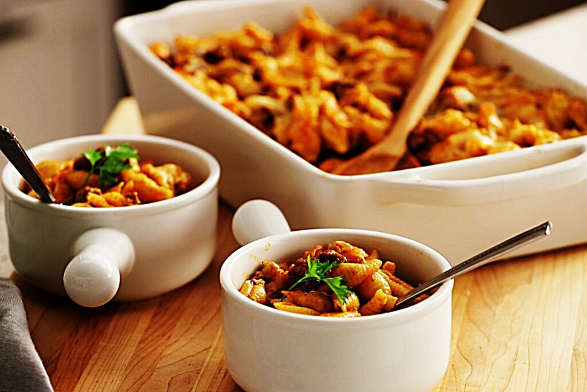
Q: Estimate the distance between the camera and the bowl handle at (98, 266).
A: The depth of the bowl handle at (98, 266) is 73.4 centimeters.
Q: Estimate the distance between the camera and the green parsley leaf at (321, 276).
A: The depth of the green parsley leaf at (321, 276) is 71.0 centimeters.
Q: Estimate the distance between the camera and the metal spoon in bowl at (477, 262).
A: The depth of the metal spoon in bowl at (477, 262) is 67.6 centimeters.
Q: Estimate the distance between the camera and the pasta in bowl at (330, 283).
A: The depth of the pasta in bowl at (330, 283) is 70.0 centimeters.
Q: Estimate the distance between the camera and the spot at pixel (524, 155).
A: The depth of the spot at pixel (524, 155) is 82.6 centimeters.
Q: Estimate the distance between the camera and the spot at pixel (441, 298).
A: The depth of the spot at pixel (441, 298) is 68.4 centimeters.
